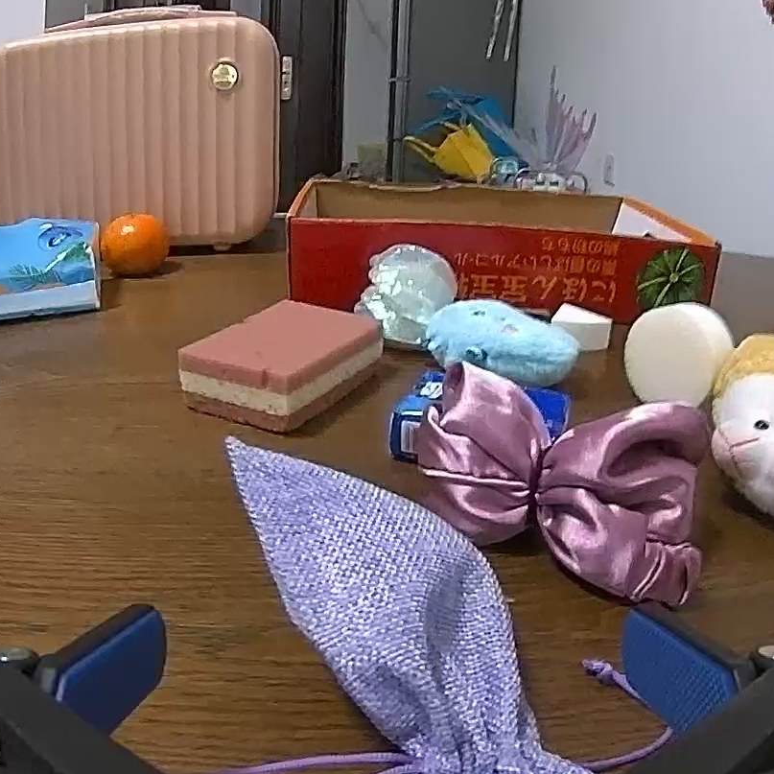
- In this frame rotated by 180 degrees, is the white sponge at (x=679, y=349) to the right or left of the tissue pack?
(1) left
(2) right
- 1
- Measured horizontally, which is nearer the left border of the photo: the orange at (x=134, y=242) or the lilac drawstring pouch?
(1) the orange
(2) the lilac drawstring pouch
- 1
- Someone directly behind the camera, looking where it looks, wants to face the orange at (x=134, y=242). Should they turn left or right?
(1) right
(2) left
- 2
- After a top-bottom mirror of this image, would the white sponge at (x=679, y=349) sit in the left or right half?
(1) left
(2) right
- 2
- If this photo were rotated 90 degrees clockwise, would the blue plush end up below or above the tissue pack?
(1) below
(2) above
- 1
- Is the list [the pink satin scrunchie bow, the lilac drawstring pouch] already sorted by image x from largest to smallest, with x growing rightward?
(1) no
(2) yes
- 2
